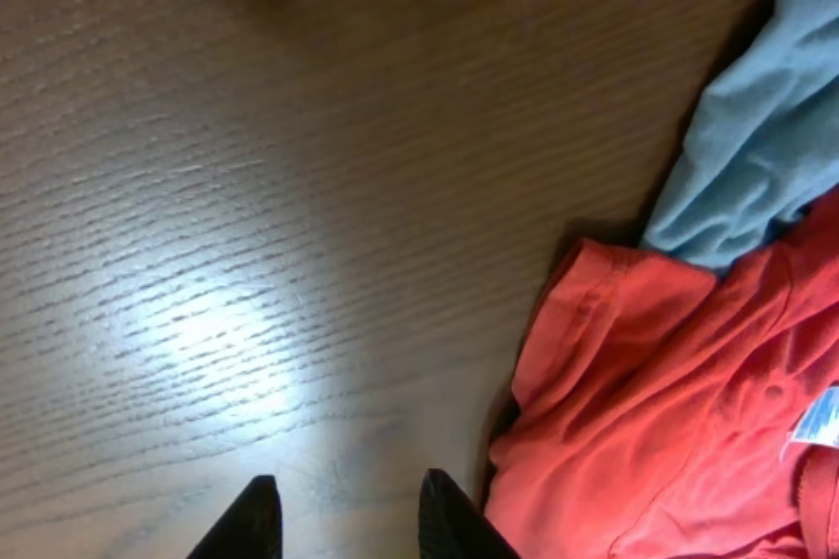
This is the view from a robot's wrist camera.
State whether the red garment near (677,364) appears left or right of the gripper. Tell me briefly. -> Right, no doubt.
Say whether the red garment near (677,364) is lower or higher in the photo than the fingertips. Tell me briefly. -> In the photo, the red garment near (677,364) appears higher than the fingertips.
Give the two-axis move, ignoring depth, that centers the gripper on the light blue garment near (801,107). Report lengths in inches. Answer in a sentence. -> Correction is 6.2 inches right and 2.2 inches up.
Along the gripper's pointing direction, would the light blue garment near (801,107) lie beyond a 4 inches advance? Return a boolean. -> true
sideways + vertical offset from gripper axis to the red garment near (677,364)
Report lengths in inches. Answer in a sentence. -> Go 4.9 inches right and 1.4 inches down.
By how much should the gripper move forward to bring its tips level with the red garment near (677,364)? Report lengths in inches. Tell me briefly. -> Estimated 4.5 inches.
